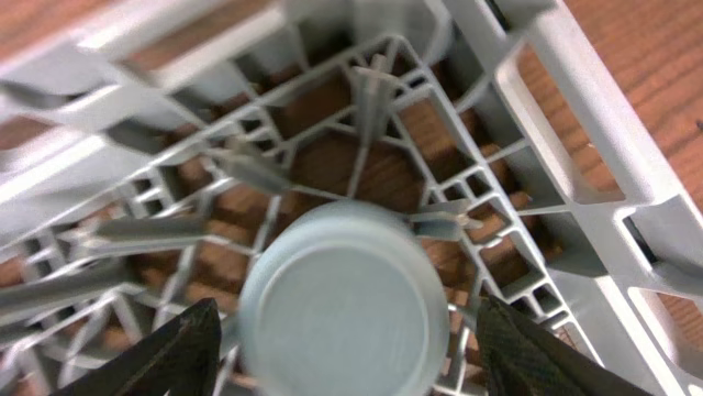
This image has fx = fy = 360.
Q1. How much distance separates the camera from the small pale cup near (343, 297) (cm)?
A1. around 9.2cm

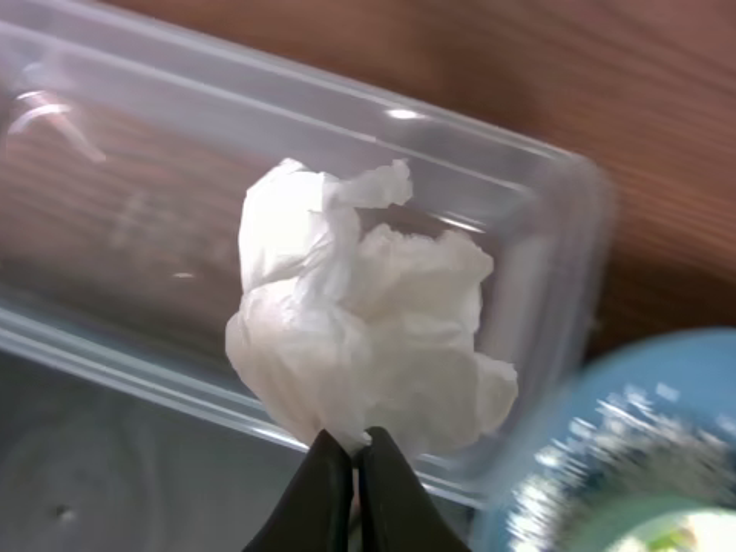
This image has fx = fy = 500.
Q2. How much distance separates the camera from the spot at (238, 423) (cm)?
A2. around 26.2cm

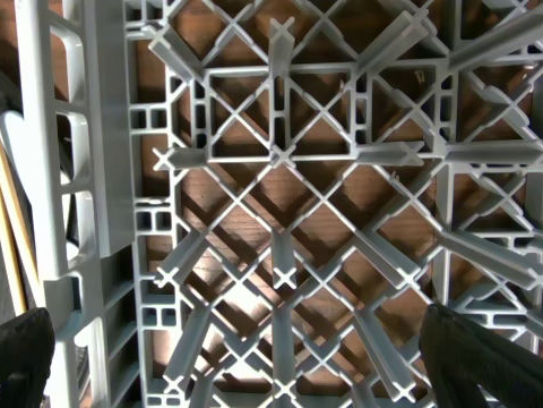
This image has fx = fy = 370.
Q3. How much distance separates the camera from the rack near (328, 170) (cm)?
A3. around 24.9cm

